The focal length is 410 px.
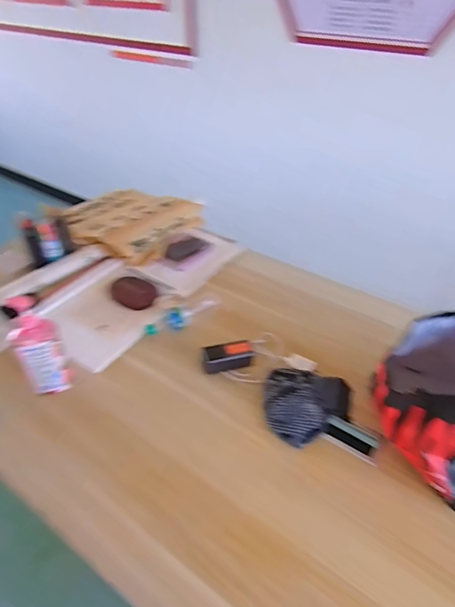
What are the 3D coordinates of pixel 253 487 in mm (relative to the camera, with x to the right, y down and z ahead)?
(58, 406, 922)

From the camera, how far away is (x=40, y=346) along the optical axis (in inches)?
34.35

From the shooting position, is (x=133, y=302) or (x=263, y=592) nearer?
(x=263, y=592)

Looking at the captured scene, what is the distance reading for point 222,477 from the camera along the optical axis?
0.922 m

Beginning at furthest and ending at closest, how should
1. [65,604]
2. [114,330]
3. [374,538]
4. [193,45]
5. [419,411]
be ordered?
1. [193,45]
2. [65,604]
3. [114,330]
4. [374,538]
5. [419,411]

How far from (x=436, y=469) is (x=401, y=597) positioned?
0.248 m

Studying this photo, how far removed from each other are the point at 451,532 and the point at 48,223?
4.060 feet

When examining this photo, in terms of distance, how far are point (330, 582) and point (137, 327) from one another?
28.72 inches

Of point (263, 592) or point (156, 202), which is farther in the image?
point (156, 202)

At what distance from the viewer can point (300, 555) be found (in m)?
0.870

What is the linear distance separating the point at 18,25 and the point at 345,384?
260.8 cm

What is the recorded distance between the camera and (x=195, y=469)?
36.03 inches

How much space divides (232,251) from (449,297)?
4.086 ft

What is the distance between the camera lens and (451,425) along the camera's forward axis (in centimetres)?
73.6

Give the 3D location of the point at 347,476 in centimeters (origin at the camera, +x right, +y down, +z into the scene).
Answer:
(25.8, 37.4, 90.2)

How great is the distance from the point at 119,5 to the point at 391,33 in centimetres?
123.2

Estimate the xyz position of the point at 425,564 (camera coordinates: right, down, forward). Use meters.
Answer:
(0.372, 0.489, 0.790)

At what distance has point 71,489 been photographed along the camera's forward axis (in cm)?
82.6

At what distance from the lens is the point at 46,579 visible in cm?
137.6

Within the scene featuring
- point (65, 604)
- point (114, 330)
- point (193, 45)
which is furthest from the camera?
point (193, 45)

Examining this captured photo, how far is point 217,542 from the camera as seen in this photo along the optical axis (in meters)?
0.884

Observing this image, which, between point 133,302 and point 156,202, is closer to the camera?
point 133,302

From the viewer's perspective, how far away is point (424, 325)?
35.03 inches
